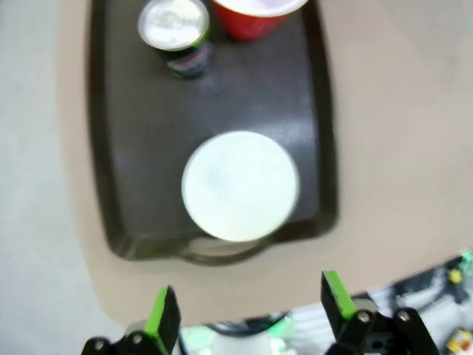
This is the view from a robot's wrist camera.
1. Is the breadth of the white bowl at 240,186 smaller than 8.7 cm? (yes/no)
No
2. The white bowl at 240,186 — depth in centimeters? Number only.
25.9
